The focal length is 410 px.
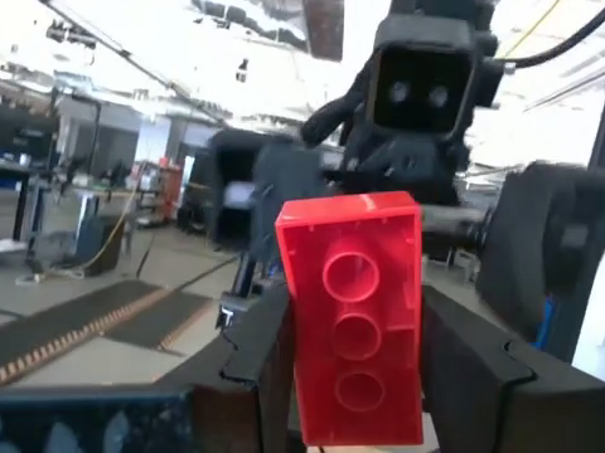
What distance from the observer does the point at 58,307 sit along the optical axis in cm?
322.7

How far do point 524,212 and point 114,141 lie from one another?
5.615 m

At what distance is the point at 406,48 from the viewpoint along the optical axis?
17.4 cm

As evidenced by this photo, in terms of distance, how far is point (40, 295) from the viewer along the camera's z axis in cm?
339.9

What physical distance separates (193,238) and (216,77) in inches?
95.04

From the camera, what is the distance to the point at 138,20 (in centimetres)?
452.5

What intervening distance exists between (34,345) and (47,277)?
137.1 cm

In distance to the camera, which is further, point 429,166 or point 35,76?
point 35,76

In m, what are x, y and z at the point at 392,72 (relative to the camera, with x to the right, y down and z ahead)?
(0.040, -0.069, 0.181)

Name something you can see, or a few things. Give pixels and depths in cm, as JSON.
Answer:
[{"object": "brick", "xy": [351, 313], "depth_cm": 9.7}]

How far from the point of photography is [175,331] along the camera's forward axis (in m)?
3.269

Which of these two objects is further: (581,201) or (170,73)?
(170,73)

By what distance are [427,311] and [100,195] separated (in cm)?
514.8

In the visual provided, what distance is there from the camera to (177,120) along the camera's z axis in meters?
5.380

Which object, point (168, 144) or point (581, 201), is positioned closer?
point (581, 201)

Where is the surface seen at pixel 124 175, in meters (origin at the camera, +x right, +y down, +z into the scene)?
(-2.227, -0.638, 5.186)

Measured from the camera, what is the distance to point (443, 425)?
81 millimetres

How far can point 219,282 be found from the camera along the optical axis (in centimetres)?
483.5
